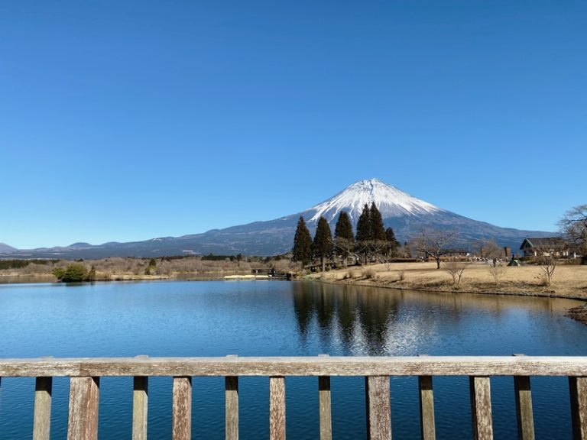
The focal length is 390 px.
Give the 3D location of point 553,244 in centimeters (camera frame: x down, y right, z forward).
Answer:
(506, 5303, 7900)

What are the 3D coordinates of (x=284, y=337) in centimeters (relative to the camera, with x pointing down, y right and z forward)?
(872, -65, 2883)

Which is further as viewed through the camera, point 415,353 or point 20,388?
point 415,353

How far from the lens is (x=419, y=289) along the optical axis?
63.0 metres

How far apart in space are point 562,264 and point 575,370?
7714cm

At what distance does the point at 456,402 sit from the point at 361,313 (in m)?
25.0

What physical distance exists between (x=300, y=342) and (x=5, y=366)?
2357 cm

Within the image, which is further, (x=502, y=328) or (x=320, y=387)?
(x=502, y=328)

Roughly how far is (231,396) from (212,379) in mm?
15784

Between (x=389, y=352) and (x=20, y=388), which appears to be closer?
(x=20, y=388)

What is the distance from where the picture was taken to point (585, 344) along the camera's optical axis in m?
23.5

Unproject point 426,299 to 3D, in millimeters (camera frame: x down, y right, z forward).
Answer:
(10387, 17512, 50906)

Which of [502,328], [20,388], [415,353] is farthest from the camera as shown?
[502,328]

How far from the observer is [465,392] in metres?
16.2

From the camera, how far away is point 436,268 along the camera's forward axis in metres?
78.9

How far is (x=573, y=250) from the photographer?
227ft

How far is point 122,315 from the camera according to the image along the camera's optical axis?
42.9 metres

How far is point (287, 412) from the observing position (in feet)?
47.7

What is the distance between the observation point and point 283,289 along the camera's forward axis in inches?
2992

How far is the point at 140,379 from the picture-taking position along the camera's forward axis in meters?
4.70

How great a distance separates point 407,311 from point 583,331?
15663 mm

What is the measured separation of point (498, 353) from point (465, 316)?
558 inches

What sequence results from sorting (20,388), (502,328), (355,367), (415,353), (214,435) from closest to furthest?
(355,367) → (214,435) → (20,388) → (415,353) → (502,328)
